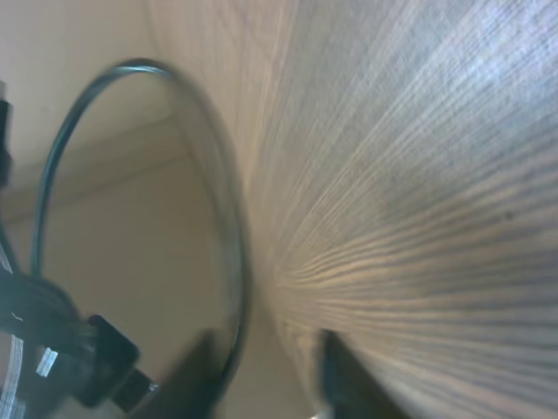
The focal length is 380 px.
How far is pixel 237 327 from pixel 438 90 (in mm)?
776

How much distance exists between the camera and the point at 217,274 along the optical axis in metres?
0.861

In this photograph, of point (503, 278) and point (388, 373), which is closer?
point (503, 278)

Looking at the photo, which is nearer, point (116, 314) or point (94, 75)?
point (94, 75)

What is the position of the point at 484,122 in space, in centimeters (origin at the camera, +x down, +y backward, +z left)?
(-2.9, -12.6, -6.8)

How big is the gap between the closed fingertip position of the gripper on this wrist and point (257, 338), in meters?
0.784

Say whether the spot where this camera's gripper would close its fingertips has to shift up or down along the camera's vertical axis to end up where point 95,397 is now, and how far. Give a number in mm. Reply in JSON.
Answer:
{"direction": "down", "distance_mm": 74}

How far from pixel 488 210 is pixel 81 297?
0.871 m

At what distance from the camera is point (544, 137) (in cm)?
10.9

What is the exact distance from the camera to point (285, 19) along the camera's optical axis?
0.218 m

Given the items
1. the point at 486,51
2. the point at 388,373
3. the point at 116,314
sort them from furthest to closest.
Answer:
the point at 116,314 > the point at 388,373 > the point at 486,51

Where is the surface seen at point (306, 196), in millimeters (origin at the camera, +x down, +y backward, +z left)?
(-11, -310, -22)

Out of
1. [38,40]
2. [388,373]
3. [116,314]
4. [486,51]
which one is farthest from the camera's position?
[116,314]

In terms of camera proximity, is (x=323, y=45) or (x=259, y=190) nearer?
(x=323, y=45)

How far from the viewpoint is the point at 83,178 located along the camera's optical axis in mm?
888

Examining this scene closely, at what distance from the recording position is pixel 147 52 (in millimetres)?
727

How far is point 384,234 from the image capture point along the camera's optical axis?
219 mm

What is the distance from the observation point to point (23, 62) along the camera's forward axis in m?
0.616

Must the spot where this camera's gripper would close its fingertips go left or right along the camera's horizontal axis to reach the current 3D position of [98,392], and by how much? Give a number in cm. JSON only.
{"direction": "left", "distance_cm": 10.3}

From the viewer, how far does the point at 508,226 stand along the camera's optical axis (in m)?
0.134

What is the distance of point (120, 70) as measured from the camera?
0.733 meters

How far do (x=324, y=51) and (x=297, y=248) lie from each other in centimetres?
24.2

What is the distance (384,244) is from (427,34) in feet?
0.407

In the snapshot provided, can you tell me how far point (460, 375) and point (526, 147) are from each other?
0.472 ft

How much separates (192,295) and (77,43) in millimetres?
540

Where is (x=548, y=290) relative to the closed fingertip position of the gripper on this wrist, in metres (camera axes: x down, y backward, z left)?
(-0.007, -0.035, -0.094)

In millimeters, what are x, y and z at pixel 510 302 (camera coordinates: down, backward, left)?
(36, -148, -91)
